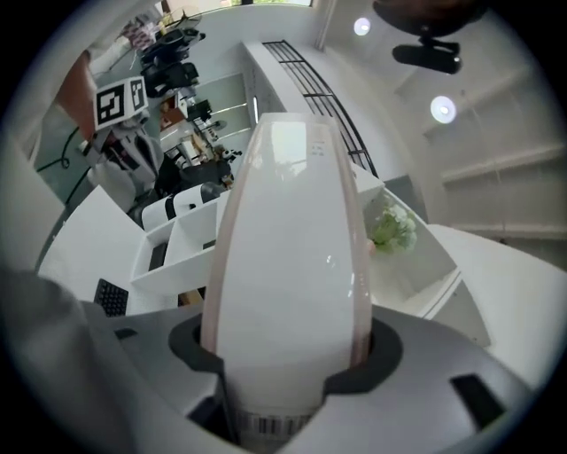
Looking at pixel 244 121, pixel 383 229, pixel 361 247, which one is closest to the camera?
pixel 361 247

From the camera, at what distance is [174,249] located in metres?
0.46

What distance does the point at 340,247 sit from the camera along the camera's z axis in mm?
72

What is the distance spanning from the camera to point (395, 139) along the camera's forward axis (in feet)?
7.73

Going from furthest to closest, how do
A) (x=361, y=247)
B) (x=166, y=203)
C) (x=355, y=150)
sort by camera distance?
(x=355, y=150)
(x=166, y=203)
(x=361, y=247)

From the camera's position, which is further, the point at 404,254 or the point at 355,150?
the point at 355,150

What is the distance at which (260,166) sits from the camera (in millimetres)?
95

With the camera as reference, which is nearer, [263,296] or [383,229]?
[263,296]

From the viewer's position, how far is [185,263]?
0.40 metres

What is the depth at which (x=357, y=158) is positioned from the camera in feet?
7.42

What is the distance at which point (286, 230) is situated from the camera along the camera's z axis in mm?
77

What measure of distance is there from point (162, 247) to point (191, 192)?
2.293ft

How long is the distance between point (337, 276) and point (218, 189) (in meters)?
1.33

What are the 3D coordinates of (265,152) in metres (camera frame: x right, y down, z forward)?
(-0.015, -0.061, 0.099)

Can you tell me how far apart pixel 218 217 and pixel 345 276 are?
495 millimetres

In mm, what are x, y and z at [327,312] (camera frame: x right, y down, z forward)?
(22, 43, 59)

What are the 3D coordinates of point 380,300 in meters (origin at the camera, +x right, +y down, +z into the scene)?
(0.375, 0.284, 0.418)

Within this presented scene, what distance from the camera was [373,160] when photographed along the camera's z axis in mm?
2385

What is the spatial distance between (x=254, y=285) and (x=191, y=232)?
73.8 centimetres

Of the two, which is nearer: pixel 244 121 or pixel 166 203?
pixel 166 203

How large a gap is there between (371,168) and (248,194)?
3031 millimetres

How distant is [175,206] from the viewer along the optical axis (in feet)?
3.38

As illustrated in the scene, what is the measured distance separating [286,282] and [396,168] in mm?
3915
